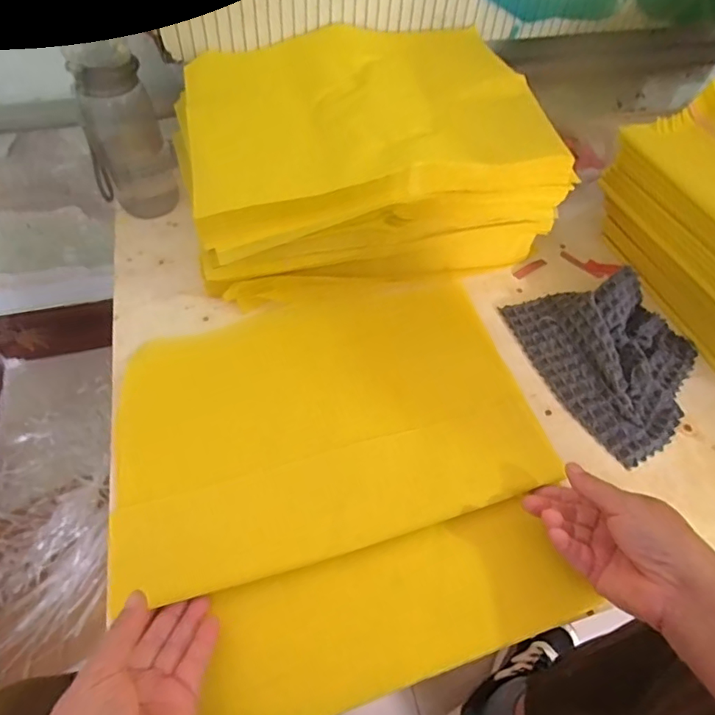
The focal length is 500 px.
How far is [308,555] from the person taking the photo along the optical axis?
39.1 centimetres

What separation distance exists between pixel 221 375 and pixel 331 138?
0.250 meters

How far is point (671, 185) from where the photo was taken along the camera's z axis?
468 mm

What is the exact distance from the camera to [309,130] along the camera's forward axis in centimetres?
49.2

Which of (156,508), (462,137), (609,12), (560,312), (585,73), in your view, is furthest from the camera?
(585,73)

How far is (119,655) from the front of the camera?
28.0 cm

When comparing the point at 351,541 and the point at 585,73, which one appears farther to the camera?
the point at 585,73

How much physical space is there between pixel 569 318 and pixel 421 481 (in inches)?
9.55

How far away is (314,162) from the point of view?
1.513ft

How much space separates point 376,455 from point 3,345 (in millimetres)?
864

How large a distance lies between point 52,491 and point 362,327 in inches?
25.76

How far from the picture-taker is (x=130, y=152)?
1.884ft

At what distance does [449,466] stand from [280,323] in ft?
0.720

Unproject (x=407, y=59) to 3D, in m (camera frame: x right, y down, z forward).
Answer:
(0.056, -0.333, 0.561)

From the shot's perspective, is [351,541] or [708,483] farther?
[708,483]

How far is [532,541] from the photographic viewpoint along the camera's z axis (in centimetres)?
39.6

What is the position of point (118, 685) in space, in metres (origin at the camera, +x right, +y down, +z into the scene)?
(-0.128, 0.175, 0.268)

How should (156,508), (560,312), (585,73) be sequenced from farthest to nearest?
(585,73) → (560,312) → (156,508)

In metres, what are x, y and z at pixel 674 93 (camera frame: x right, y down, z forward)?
(0.580, -0.482, 0.916)

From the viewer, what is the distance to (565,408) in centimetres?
47.3

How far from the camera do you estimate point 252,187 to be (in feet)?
1.457

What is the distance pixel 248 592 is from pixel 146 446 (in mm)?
154

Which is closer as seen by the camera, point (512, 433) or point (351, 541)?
point (351, 541)
